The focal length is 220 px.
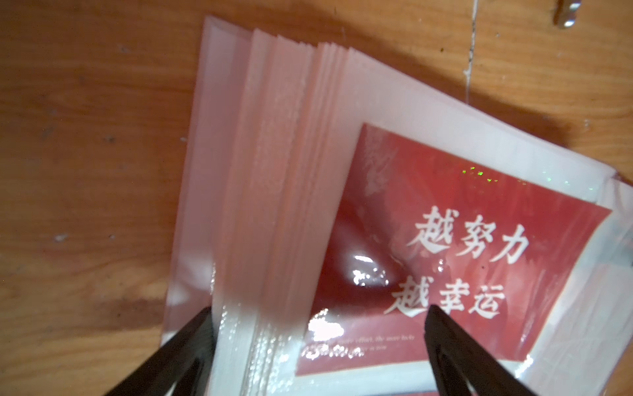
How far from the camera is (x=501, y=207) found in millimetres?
106

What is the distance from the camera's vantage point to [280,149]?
0.076 m

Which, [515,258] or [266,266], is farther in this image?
[515,258]

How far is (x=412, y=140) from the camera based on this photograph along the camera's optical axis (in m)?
0.087

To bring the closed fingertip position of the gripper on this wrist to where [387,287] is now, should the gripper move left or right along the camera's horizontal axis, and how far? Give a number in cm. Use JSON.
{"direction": "right", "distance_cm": 3.1}

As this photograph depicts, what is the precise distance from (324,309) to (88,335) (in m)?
0.091

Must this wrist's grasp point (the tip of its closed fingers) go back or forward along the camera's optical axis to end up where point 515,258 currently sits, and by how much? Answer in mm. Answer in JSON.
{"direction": "forward", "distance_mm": 22}

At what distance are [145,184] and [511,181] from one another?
0.506 ft

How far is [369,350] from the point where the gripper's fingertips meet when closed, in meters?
0.033

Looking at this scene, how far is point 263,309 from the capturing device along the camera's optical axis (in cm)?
8.6

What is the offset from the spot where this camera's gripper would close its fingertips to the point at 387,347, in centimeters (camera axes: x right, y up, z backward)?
(3.4, -1.9, -1.3)

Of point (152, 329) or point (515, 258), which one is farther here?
point (515, 258)

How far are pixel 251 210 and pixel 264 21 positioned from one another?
0.200ft

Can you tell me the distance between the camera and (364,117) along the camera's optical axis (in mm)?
80

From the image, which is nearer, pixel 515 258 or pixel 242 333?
pixel 242 333

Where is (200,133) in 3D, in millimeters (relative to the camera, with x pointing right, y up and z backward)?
(-40, 20, -77)

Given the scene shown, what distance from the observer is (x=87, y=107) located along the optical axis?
6.9 centimetres

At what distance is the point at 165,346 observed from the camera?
0.072 metres

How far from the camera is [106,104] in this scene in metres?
0.070

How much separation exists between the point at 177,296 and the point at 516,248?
0.534 feet

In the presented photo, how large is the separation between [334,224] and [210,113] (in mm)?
57

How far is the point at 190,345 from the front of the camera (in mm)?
77

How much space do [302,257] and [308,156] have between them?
0.118 ft

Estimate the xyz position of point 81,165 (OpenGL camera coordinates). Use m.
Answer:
(-0.076, 0.009, -0.072)

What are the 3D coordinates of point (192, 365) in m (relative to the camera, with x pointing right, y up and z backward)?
(-0.046, -0.059, -0.081)
